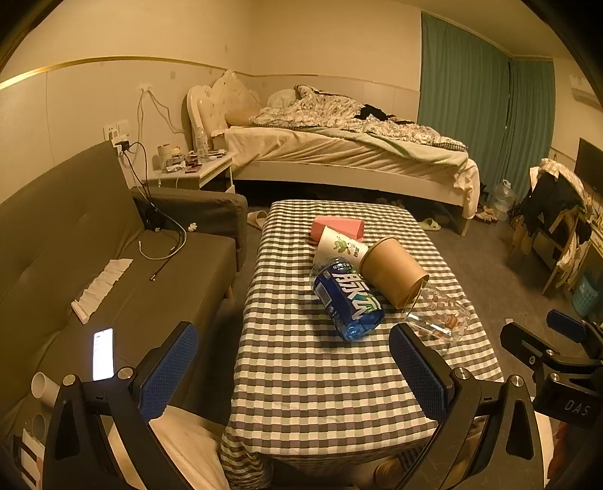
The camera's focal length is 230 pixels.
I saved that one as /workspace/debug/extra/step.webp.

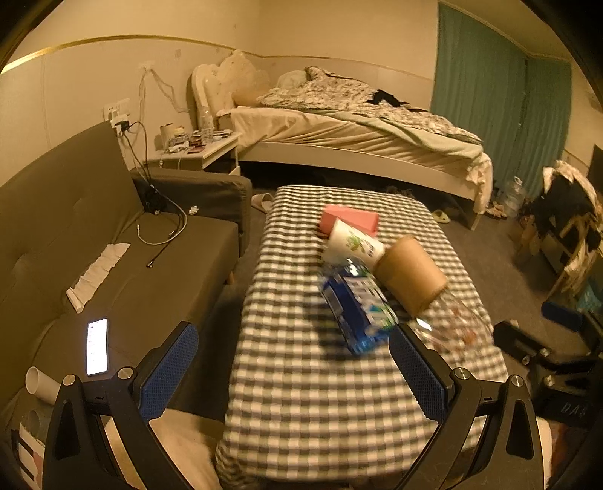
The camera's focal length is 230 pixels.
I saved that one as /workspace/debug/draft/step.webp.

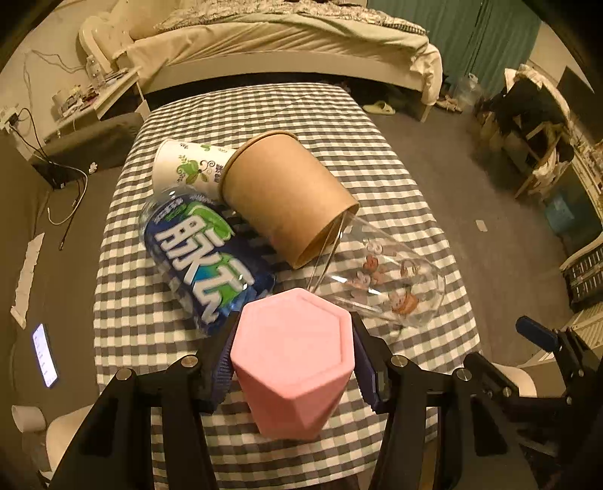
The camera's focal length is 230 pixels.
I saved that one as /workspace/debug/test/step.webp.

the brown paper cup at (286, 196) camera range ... 15 cm.
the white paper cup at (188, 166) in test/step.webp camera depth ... 18 cm.
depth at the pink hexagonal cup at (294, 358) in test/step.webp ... 8 cm.
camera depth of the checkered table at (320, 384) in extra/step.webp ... 24 cm.
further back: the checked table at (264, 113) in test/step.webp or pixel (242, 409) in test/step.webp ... The checked table at (264, 113) in test/step.webp.
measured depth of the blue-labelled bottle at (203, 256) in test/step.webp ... 14 cm.
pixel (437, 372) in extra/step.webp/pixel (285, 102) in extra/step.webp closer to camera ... Pixel (437, 372) in extra/step.webp.
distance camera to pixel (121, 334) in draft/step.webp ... 44 cm.
